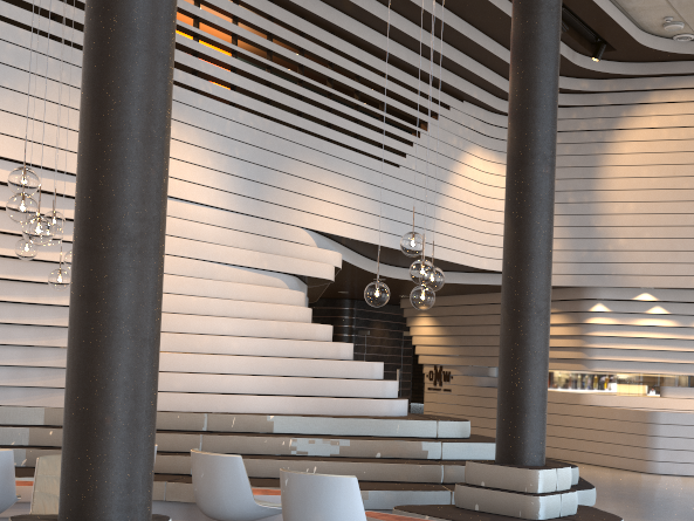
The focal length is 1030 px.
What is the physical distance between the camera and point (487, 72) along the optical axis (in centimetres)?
1457

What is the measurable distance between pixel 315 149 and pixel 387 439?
3729mm

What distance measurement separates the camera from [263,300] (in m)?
10.5

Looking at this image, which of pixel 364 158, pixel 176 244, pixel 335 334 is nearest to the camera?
pixel 176 244

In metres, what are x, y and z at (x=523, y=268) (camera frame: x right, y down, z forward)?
(1.33, 0.07, 7.83)

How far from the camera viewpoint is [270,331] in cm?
1007

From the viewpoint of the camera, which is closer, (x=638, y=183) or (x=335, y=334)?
(x=638, y=183)

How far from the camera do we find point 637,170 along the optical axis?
50.7ft

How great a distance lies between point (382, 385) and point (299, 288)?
1961mm

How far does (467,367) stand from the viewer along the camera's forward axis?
18773 mm

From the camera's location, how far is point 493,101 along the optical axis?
15299mm

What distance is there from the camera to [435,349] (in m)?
19.4

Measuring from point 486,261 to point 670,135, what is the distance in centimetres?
321

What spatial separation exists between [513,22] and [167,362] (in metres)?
4.16

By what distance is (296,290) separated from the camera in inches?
431

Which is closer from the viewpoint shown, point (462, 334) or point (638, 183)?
point (638, 183)

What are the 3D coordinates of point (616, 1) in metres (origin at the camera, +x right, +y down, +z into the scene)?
(3.41, -3.27, 13.48)

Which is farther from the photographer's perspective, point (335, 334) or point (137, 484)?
point (335, 334)

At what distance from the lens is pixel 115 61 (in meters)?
4.13

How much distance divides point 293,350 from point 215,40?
3.13 meters

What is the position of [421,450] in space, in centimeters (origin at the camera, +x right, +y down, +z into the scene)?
(69, 174, 943)

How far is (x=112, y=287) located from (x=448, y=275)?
12.2m

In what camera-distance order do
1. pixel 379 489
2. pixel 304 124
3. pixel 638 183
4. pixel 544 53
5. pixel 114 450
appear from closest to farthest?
pixel 114 450 < pixel 544 53 < pixel 379 489 < pixel 304 124 < pixel 638 183
